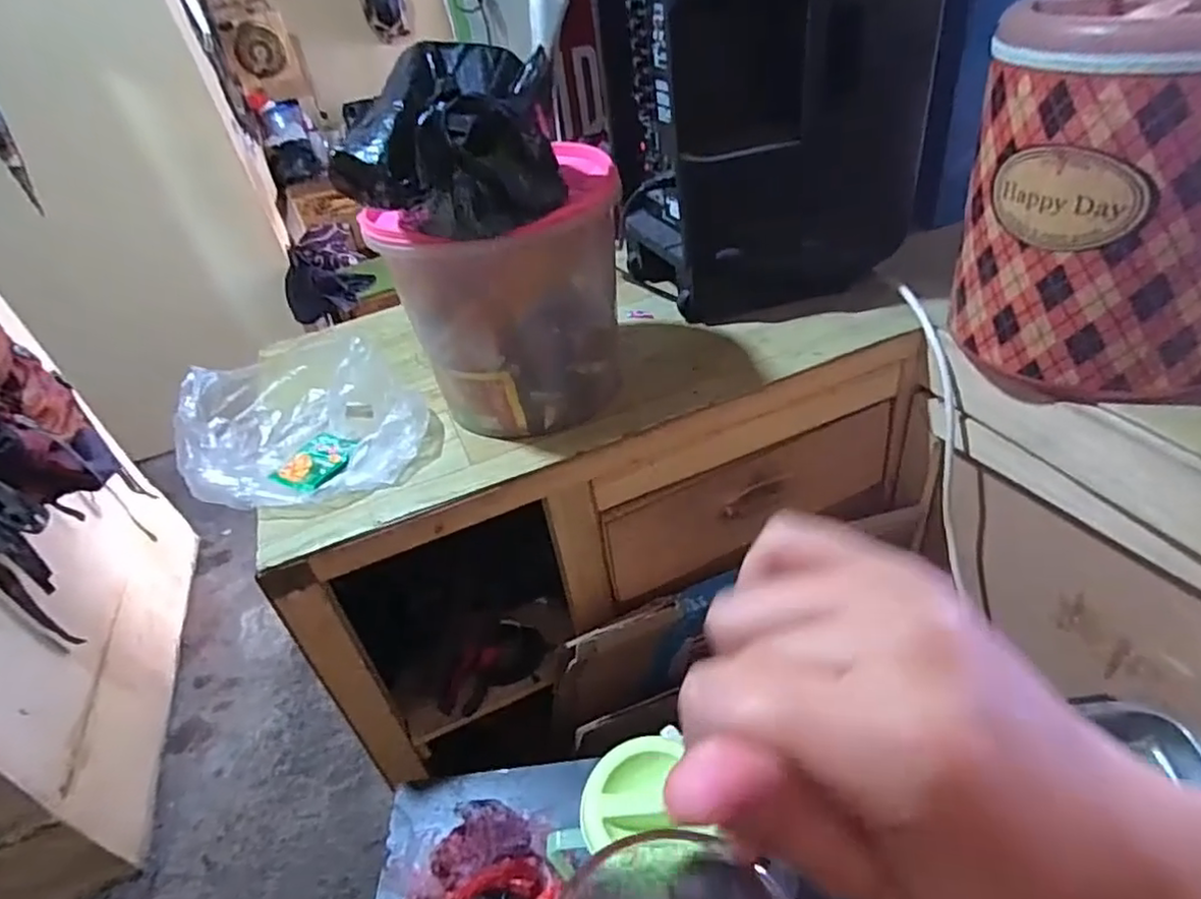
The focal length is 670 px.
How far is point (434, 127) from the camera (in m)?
0.506
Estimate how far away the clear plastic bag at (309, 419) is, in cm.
73.6
